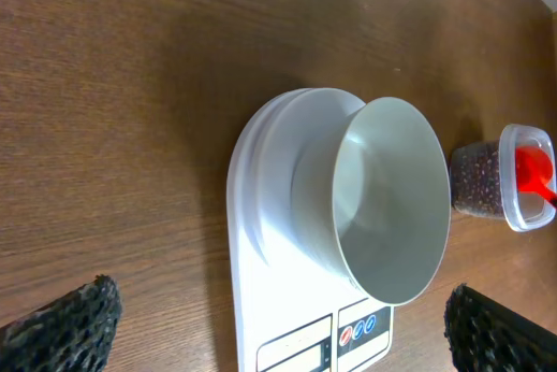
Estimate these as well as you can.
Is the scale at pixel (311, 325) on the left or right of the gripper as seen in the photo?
I'm going with right.
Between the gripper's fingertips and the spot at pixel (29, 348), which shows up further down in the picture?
In the picture, the spot at pixel (29, 348) appears further down.
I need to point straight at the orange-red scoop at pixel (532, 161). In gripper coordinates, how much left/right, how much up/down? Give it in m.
You'd move 0.274 meters right and 0.081 meters down.
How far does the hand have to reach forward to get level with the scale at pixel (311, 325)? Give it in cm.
10.0 centimeters.
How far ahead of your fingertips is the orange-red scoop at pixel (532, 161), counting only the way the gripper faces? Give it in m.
Around 0.287 meters to go.
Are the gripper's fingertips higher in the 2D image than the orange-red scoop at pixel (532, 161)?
No.
